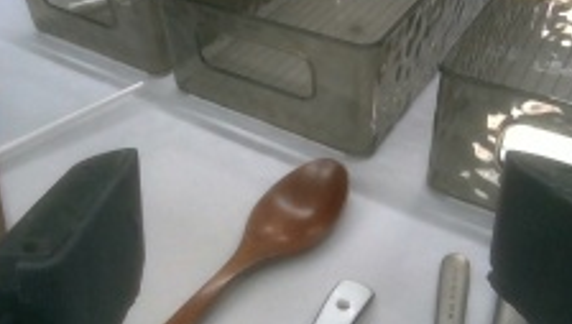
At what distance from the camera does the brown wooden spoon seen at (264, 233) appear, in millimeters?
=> 270
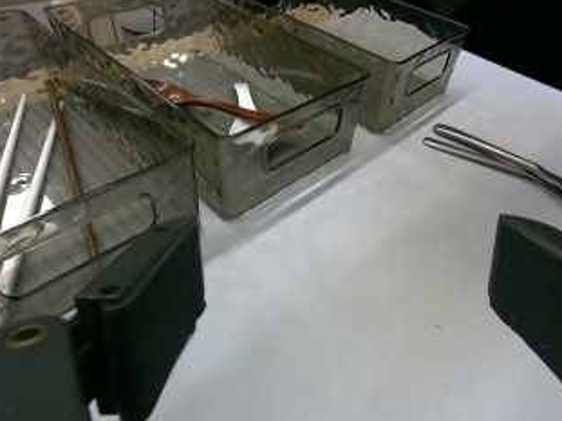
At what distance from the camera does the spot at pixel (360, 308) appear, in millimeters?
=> 252
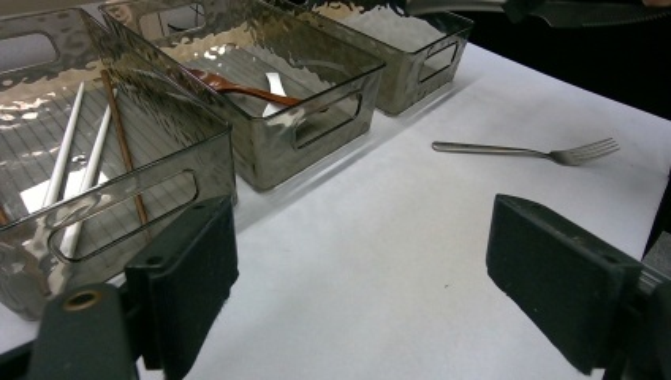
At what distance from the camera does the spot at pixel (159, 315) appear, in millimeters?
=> 64
